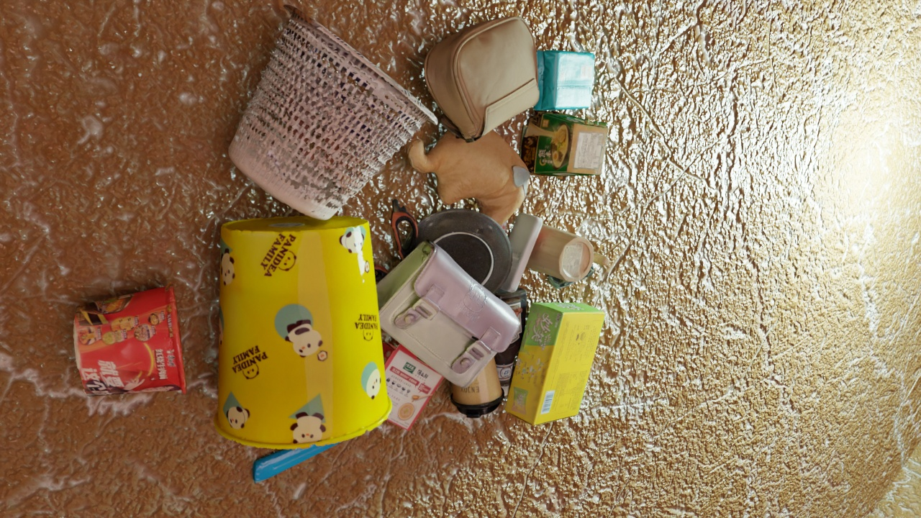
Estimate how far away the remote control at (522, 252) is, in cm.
112.1
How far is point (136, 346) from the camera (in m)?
0.736
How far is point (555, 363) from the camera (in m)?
1.164
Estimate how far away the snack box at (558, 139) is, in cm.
109.2
